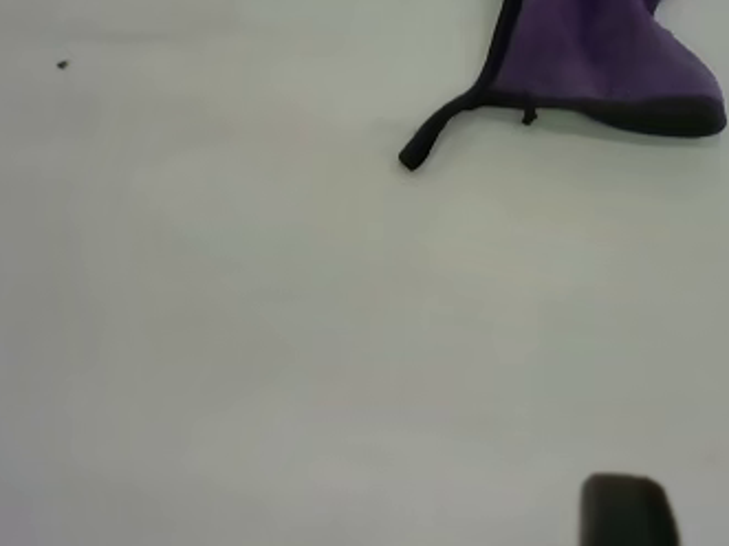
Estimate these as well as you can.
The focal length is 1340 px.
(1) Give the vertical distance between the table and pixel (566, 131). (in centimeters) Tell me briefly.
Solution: Relative to the table, the height of pixel (566, 131) is 0.0 cm.
